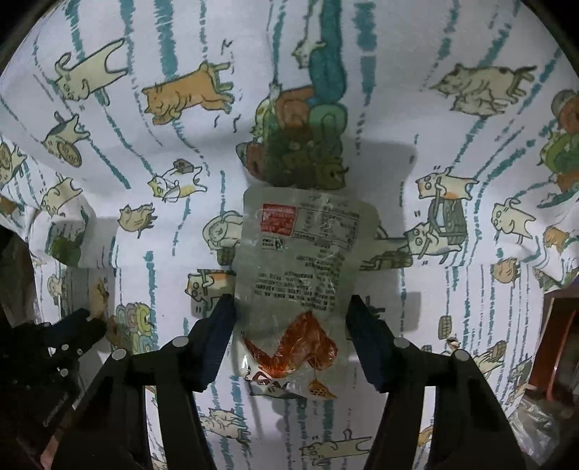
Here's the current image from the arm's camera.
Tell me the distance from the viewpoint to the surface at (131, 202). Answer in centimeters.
It's 14cm away.

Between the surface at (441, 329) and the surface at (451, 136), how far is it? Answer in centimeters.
Roughly 12cm in a straight line.

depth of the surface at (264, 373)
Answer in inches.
I'd say 4in.

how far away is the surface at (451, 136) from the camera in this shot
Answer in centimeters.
Estimated at 7cm.

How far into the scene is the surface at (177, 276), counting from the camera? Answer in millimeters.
Approximately 135mm.

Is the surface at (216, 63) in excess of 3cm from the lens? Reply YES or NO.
YES.

